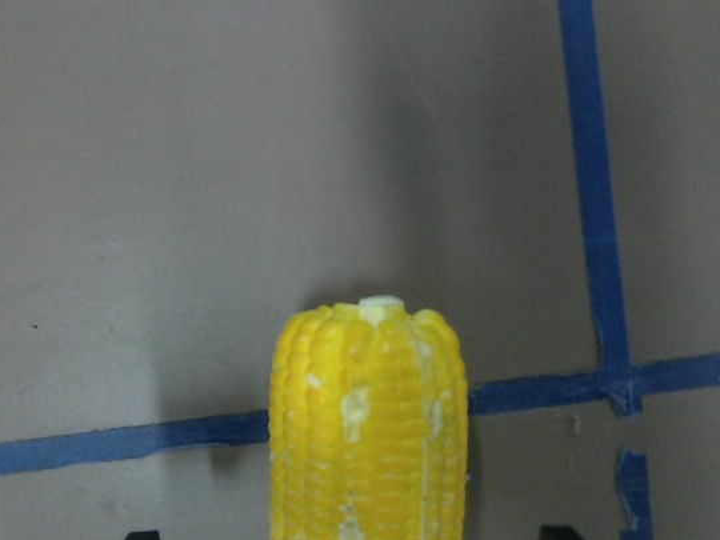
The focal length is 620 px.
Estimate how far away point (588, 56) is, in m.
0.182
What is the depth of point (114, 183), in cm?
18.8
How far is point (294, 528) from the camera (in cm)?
15.0
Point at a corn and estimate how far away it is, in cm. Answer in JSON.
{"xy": [368, 390], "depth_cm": 14.3}
